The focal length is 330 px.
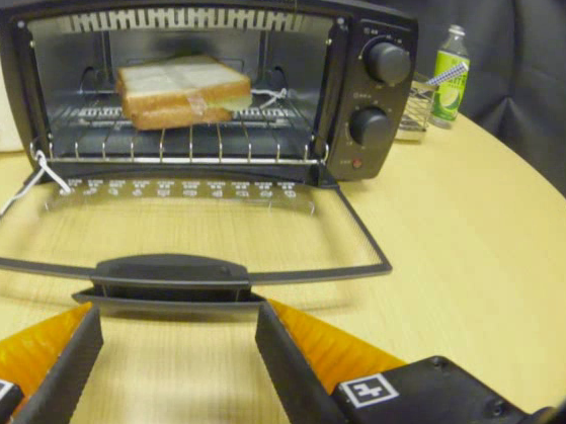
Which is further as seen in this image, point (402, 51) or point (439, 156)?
point (439, 156)

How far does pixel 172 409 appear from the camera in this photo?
0.13 m

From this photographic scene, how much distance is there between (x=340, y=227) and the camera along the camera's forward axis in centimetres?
27.1

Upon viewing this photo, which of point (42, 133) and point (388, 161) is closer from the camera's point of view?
point (42, 133)

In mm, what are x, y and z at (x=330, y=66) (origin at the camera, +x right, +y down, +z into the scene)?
(42, -119, 217)

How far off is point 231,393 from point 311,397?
0.283ft

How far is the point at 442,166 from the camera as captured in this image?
15.48 inches

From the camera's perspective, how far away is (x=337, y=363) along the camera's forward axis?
102 mm

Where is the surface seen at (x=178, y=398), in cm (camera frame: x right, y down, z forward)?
(-4.4, 11.4, 13.8)

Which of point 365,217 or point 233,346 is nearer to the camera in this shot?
point 233,346

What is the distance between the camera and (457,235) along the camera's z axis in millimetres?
286

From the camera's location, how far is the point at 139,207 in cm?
24.7

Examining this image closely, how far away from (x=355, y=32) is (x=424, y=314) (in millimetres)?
231

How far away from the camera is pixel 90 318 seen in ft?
0.38

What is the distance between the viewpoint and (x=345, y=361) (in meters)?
0.10

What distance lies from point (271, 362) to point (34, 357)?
9.2 cm

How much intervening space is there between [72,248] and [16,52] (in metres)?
0.17
